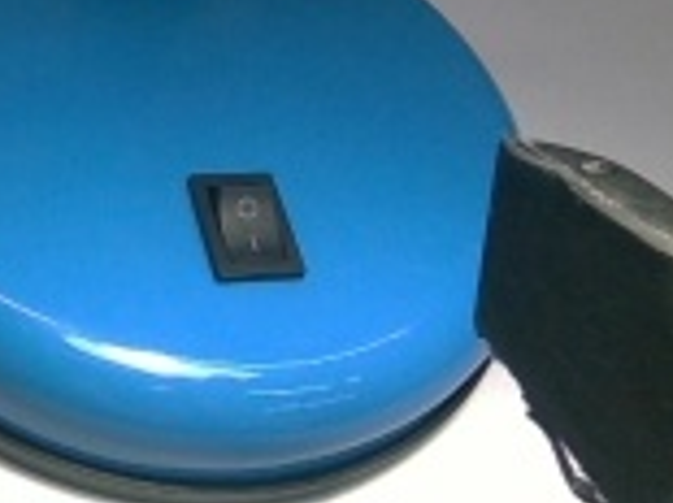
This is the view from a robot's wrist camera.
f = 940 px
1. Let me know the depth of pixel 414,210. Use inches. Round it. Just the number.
7
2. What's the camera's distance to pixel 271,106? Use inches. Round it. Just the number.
7
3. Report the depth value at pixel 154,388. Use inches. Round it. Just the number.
5
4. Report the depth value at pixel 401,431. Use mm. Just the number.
164
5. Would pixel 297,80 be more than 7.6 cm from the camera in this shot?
yes
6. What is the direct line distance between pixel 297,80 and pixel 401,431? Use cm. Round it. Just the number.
7
